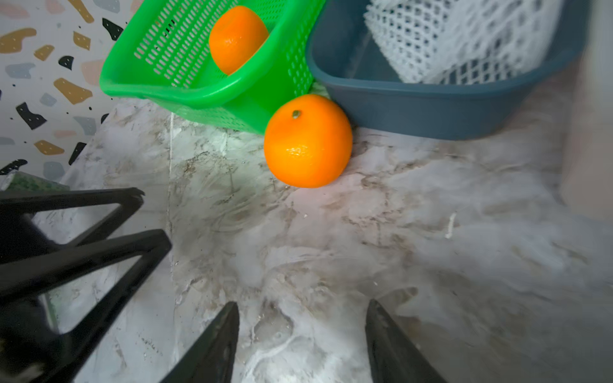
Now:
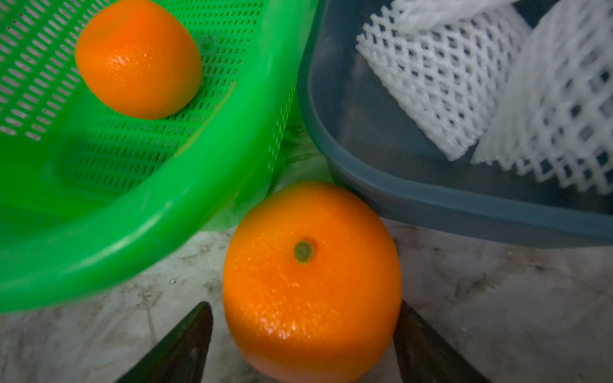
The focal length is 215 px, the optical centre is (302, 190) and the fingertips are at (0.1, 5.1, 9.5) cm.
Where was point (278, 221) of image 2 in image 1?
[290, 108]
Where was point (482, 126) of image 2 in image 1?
[430, 66]
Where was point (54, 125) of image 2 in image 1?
[194, 82]
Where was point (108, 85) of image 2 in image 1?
[222, 55]
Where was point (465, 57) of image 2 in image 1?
[425, 21]
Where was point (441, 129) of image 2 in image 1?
[404, 70]
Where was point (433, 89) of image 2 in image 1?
[401, 44]
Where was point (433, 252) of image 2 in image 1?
[387, 148]
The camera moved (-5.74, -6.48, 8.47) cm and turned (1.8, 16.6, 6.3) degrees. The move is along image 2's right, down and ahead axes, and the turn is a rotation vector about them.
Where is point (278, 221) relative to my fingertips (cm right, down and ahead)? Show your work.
In image 1: (290, 108)
Lens distortion: small, but non-square pixels can throw off triangulation
Depth ≈ 8.3 cm
Right of the camera = (x - centre x) * depth / focal length = (278 - 302) * 8.3 / 215 = -0.9 cm
Down from the camera = (y - centre y) * depth / focal length = (221 - 190) * 8.3 / 215 = 1.2 cm
Offset = (right, down, depth) - fingertips = (-0.9, 1.2, 8.3) - (0.1, 5.1, 9.5) = (-1.0, -3.9, -1.2) cm
Between the fingers? no
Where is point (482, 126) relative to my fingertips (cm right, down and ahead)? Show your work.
In image 1: (430, 66)
Lens distortion: small
Corrected for the turn = (430, 66) rotated by (-1.8, -16.6, -6.3) degrees = (343, 79)
Disparity in x = 343 - 482 = -139 px
Pixels from centre = 343 - 302 = 41 px
Depth = (focal length * move right - pixels from centre * move ahead) / disparity = (215 * (-5.74) - 41 * 8.47) / (-139) = (-1234.1 - 347.27) / (-139) = -1581.37 / (-139) = 11.4 cm
Right of the camera ≈ 9.6 cm
Down from the camera ≈ -3.1 cm
Offset = (right, down, depth) - fingertips = (9.6, -3.1, 11.4) - (0.1, 5.1, 9.5) = (9.5, -8.2, 1.9) cm
Between the fingers? no
